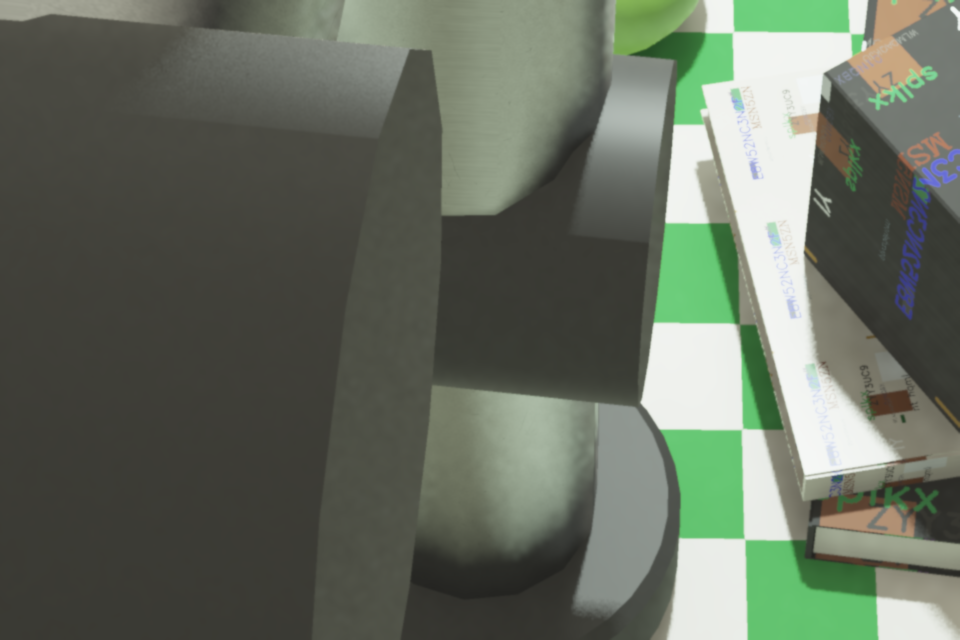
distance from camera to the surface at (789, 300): 1041 millimeters.
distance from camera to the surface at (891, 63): 974 millimeters.
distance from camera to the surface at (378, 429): 360 millimeters.
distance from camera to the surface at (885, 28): 1117 millimeters.
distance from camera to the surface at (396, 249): 359 millimeters.
